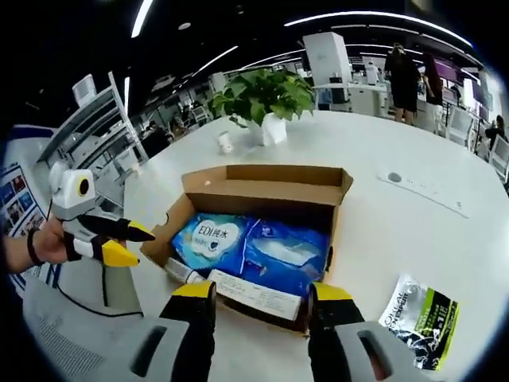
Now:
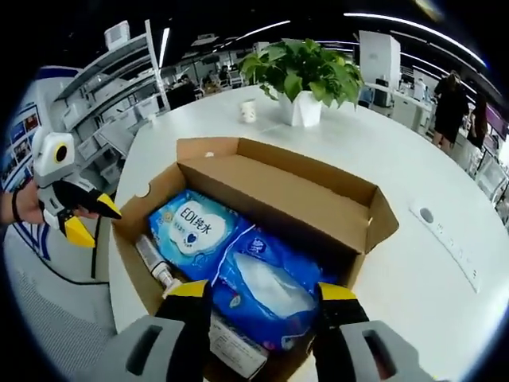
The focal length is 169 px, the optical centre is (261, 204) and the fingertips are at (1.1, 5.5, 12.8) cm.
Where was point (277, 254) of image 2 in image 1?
[281, 231]
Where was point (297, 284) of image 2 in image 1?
[302, 243]
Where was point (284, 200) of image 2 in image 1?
[276, 195]
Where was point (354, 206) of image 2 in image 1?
[329, 187]
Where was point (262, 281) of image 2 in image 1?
[277, 252]
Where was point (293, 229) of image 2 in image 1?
[288, 211]
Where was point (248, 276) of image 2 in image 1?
[267, 251]
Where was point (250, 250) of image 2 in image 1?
[263, 234]
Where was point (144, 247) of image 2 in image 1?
[172, 266]
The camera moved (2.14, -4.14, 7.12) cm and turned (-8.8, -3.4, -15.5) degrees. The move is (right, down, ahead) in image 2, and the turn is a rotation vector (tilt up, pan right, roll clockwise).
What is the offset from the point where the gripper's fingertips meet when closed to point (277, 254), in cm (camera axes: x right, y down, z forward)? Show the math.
Match in image 1: (281, 231)
Lens distortion: small
With the camera's turn undone = (281, 231) rotated by (8.8, 3.4, 15.5) degrees = (286, 211)
Shift in y = 211 − 254 = -43 px
Pixels from centre = 211 − 204 = 7 px
Depth = (focal length × move down − pixels from centre × move ahead) ÷ shift = (169 × (-4.14) − 7 × 7.12) ÷ (-43) = (-699.66 − 49.84) ÷ (-43) = -749.5 ÷ (-43) = 17.4 cm
Right of the camera ≈ 1.7 cm
Down from the camera ≈ 5.3 cm
From the fingertips = (right, down, depth) − fingertips = (1.7, 5.3, 17.4) − (1.1, 5.5, 12.8) = (0.6, -0.2, 4.6) cm
Would the fingertips close on that exact spot? no
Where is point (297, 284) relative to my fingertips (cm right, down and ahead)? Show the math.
Match in image 1: (302, 243)
Lens distortion: too large to triangulate
Estimated depth ≈ 14.4 cm
Right of the camera ≈ 3.4 cm
Down from the camera ≈ 7.5 cm
From the fingertips = (right, down, depth) − fingertips = (3.4, 7.5, 14.4) − (1.1, 5.5, 12.8) = (2.3, 2.0, 1.6) cm
Would the fingertips close on that exact spot? no
